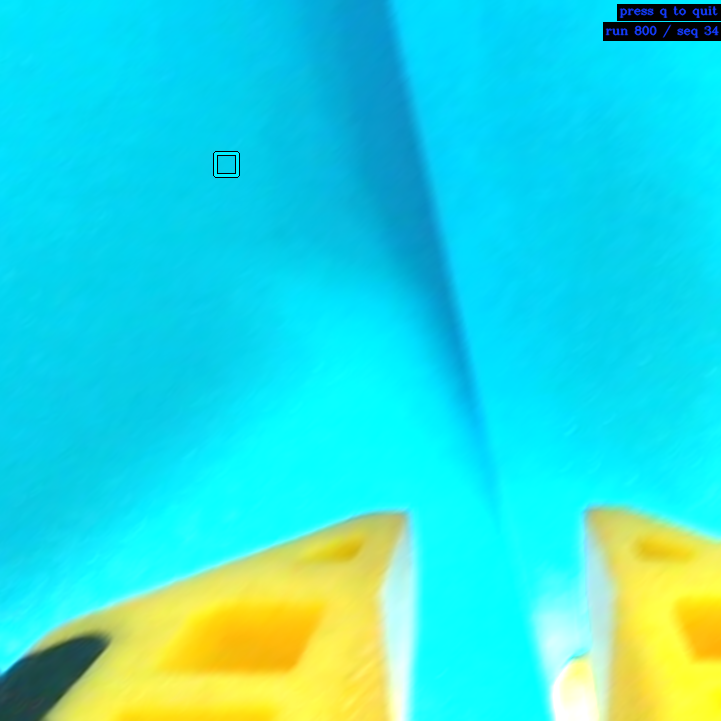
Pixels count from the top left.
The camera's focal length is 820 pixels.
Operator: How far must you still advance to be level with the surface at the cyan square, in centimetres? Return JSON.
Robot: {"answer_cm": 1.8}
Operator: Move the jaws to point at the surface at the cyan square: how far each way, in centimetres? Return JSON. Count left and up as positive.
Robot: {"left_cm": 3.1, "up_cm": 4.0}
